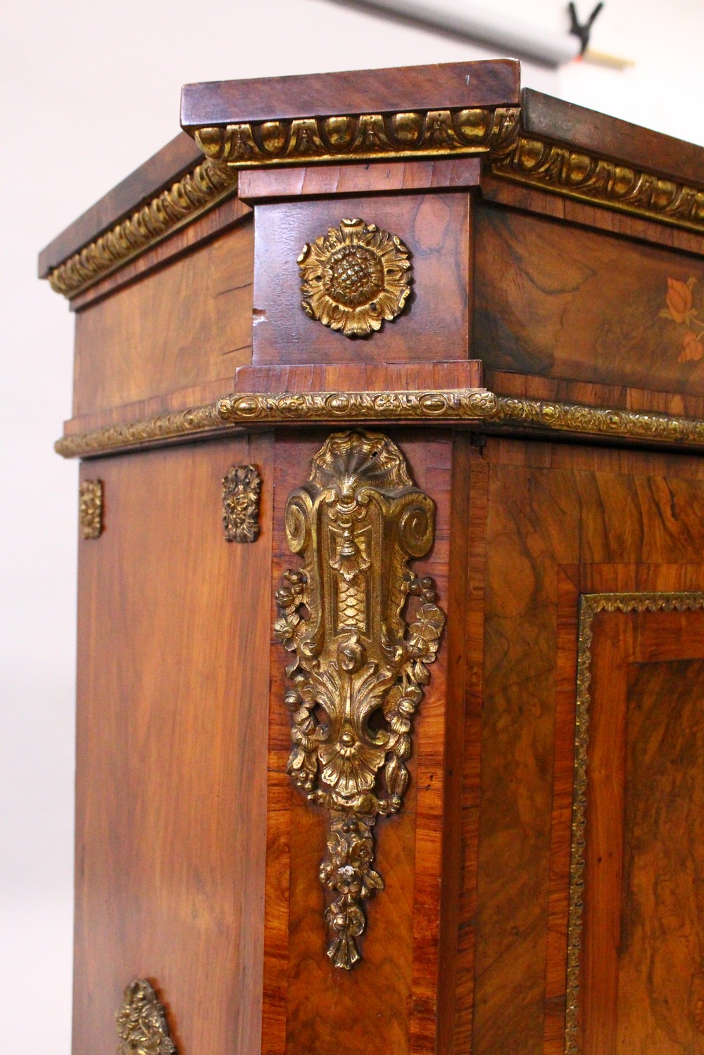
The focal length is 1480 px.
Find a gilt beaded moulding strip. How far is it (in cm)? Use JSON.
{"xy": [146, 226], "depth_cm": 76.0}
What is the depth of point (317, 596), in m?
0.638
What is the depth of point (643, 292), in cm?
69.3
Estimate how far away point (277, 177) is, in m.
0.637
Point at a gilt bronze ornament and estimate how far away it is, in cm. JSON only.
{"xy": [355, 655], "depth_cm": 62.7}
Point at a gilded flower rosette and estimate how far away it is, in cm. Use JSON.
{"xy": [355, 278], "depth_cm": 62.8}
